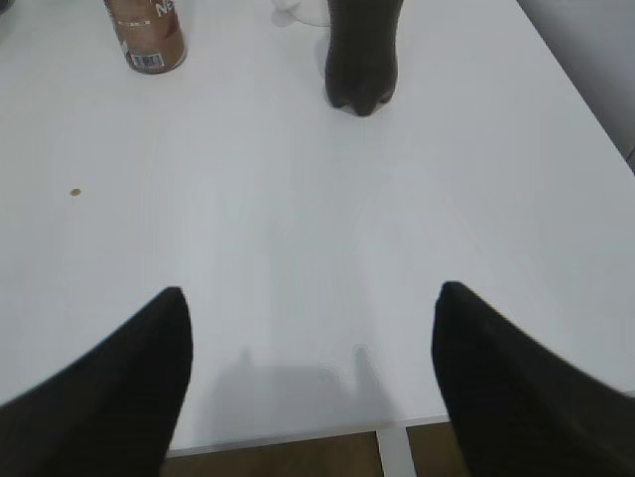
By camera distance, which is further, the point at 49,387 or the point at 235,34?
the point at 235,34

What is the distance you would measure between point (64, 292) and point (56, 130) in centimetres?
15.5

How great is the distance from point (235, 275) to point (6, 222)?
16.7cm

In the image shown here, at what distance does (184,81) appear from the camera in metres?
0.425

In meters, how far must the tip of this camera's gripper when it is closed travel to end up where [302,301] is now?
0.179

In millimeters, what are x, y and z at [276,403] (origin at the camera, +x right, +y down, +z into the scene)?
(-23, 98, 262)

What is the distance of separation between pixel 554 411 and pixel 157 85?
42.0 centimetres

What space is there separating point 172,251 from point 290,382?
0.117 m

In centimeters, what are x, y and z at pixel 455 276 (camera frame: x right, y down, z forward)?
(8.6, 3.5, 30.7)

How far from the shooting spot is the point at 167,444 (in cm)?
10.5

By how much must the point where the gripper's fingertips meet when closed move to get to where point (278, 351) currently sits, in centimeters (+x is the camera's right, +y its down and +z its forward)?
(-2.3, 5.0, 15.9)

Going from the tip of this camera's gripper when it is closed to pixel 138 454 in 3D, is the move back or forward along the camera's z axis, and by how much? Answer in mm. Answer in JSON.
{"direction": "back", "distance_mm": 32}

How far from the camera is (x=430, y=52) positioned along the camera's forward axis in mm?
444

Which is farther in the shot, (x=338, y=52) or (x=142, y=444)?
(x=338, y=52)

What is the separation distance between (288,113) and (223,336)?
0.195 m

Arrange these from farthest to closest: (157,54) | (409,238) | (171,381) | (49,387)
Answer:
1. (157,54)
2. (409,238)
3. (171,381)
4. (49,387)

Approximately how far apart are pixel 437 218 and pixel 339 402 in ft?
0.463

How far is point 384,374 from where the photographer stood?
27.1 centimetres

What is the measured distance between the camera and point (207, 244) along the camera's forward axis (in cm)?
32.3

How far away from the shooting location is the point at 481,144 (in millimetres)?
375

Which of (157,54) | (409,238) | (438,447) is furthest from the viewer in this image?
(157,54)

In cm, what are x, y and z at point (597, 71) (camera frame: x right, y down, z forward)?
(25.5, -13.7, 45.0)

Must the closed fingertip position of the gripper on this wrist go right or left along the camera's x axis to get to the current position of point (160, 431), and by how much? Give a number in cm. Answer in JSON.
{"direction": "left", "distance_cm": 3.1}

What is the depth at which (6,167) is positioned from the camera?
0.368 m

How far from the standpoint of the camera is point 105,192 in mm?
352

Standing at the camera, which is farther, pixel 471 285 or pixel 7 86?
pixel 7 86

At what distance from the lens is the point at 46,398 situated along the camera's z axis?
7.4cm
